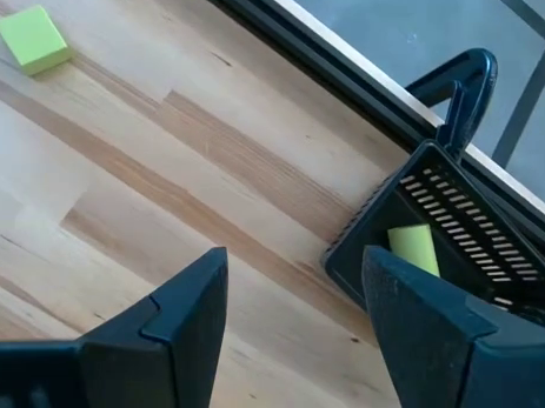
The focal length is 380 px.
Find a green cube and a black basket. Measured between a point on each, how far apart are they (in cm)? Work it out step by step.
Green cube: at (34, 40), depth ~ 22.8 cm
Black basket: at (458, 239), depth ~ 28.7 cm
Difference in the image plane ~ 31.2 cm
Depth difference = 28.7 - 22.8 = 5.9 cm
Distance = sqrt(difference in the image plane**2 + depth difference**2) = sqrt(31.2**2 + 5.9**2) = 31.8 cm
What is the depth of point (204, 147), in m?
0.261
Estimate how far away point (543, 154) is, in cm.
141.1
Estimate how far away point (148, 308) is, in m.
0.070
